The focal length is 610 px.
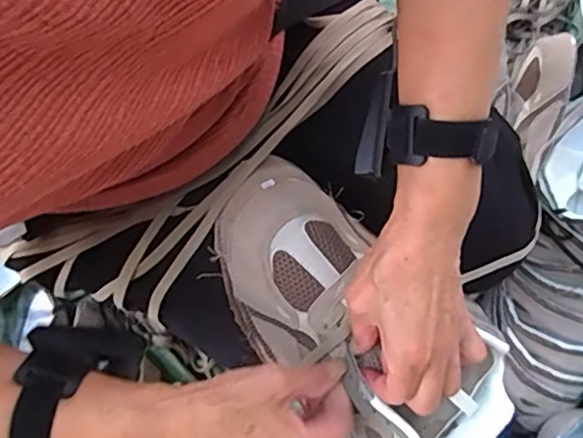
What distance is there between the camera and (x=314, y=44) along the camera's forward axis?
456mm

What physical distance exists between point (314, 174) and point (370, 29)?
0.397ft

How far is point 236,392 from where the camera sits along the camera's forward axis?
372 millimetres

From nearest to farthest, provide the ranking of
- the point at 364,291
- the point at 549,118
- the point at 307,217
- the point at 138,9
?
the point at 138,9
the point at 364,291
the point at 307,217
the point at 549,118

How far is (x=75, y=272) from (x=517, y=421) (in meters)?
0.539

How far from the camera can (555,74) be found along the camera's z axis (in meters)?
0.623

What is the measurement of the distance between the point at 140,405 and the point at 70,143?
0.166 meters

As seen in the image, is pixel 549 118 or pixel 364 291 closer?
pixel 364 291

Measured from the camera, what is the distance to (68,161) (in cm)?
27.3

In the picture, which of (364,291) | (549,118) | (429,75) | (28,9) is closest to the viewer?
(28,9)

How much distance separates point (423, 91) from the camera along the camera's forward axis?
1.110 ft

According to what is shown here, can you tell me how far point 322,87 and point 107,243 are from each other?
0.197 m

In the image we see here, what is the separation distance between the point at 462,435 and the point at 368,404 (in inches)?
3.92

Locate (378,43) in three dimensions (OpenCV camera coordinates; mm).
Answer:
(68, -136, 463)

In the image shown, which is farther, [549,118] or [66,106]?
[549,118]

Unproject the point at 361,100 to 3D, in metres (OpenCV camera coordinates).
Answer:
(0.053, -0.089, 0.450)

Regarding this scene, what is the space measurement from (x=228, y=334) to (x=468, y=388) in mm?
187

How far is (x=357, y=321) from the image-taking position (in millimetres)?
398

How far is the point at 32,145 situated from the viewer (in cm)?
25.4

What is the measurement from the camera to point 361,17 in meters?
0.465

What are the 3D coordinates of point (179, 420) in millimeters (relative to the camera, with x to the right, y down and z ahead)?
(-63, 115, 357)

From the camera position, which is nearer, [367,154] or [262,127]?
[367,154]

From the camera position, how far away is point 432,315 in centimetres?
36.5
